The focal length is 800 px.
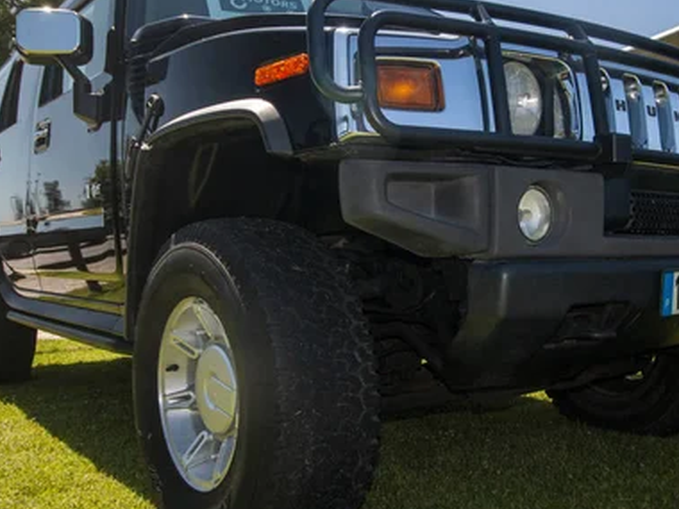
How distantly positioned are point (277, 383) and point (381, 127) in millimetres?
622

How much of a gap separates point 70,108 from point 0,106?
168 cm

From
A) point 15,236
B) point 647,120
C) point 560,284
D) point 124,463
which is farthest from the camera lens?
point 15,236

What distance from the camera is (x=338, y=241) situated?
2421 millimetres

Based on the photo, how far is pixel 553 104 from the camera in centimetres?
198

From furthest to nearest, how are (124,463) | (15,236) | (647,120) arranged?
1. (15,236)
2. (124,463)
3. (647,120)

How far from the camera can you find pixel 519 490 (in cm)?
263

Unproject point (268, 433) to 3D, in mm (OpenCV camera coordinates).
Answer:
(-158, 406, 1851)

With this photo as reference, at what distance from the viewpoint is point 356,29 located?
1.87 m

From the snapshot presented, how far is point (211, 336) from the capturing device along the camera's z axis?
2.25 meters

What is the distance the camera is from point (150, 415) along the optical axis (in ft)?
7.90

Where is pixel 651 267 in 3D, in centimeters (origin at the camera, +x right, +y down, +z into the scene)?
(81, 3, 202)

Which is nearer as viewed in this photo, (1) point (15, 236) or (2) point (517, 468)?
(2) point (517, 468)

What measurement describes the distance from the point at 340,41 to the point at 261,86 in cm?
30

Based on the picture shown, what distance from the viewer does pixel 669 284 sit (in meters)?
2.05

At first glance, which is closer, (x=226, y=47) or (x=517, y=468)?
(x=226, y=47)

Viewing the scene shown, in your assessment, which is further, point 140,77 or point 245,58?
point 140,77

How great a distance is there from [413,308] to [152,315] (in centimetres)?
76

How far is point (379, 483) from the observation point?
2.75 meters

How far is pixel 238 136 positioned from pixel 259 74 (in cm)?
23

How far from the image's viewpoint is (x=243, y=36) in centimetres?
217

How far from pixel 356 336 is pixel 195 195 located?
2.99 feet

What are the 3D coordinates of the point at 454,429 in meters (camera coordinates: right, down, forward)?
(0.51, 0.77, 3.51)
